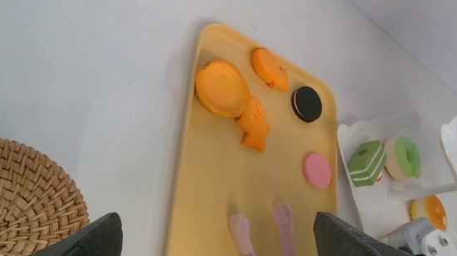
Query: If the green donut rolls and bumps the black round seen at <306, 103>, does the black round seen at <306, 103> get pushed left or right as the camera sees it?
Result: left
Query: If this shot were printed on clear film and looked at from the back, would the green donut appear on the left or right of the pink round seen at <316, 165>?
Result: left
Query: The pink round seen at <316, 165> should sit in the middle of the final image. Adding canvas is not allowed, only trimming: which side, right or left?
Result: left
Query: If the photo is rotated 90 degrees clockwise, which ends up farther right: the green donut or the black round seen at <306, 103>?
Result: the black round
